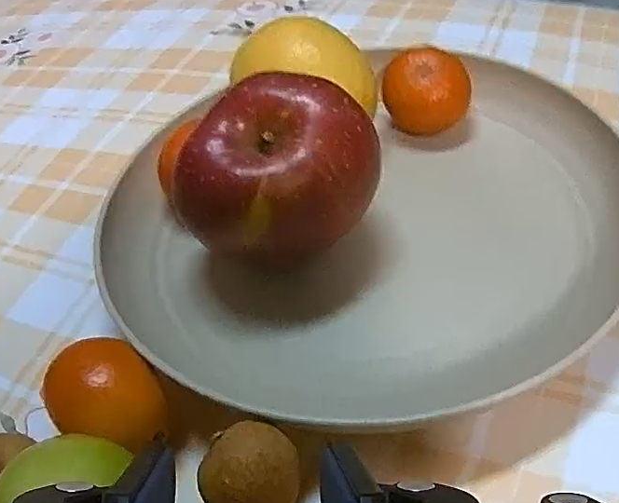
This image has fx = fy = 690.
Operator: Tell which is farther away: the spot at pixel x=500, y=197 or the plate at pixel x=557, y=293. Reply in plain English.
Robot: The spot at pixel x=500, y=197 is the farther one.
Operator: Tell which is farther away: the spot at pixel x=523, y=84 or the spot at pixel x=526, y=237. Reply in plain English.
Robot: The spot at pixel x=523, y=84 is the farther one.
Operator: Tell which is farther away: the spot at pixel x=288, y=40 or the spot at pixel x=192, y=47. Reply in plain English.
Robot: The spot at pixel x=192, y=47 is the farther one.
